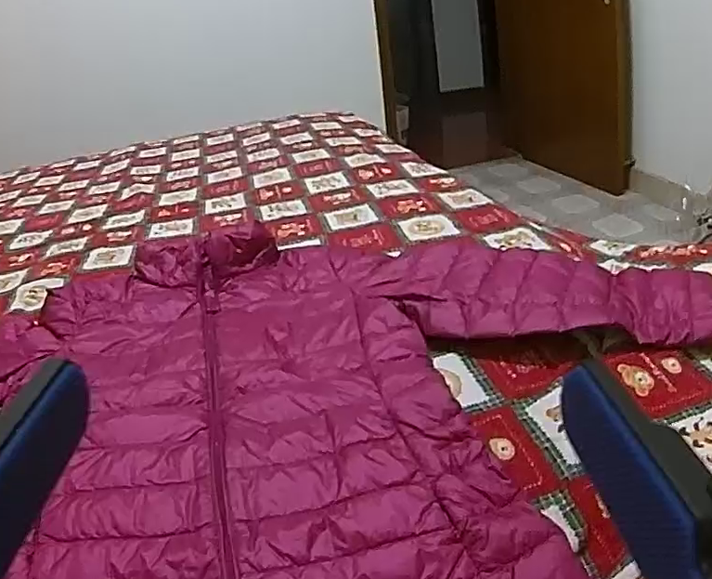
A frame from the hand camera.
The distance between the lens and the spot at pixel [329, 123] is 146 cm.
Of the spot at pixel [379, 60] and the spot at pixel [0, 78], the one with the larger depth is the spot at pixel [379, 60].
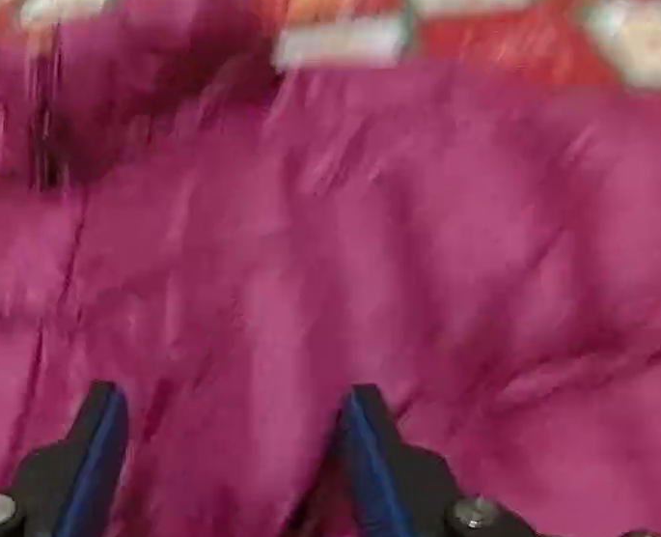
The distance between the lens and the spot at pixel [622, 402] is 14 cm.
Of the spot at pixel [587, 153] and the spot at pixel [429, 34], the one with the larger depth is the spot at pixel [429, 34].
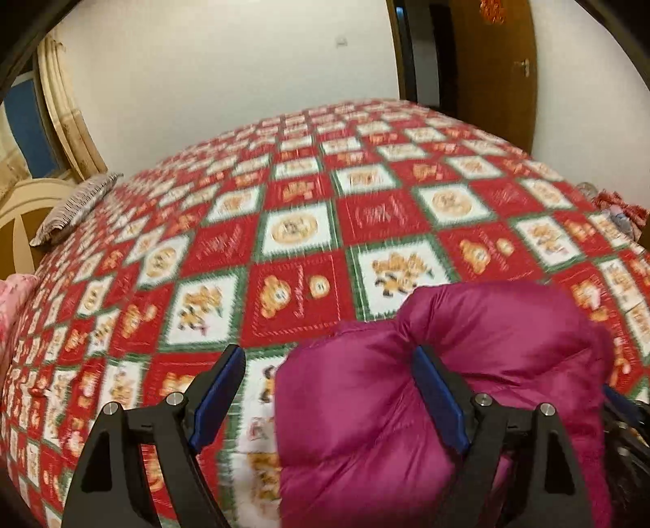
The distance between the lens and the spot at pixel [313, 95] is 149 cm.
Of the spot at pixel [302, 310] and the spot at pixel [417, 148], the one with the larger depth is the spot at pixel [417, 148].
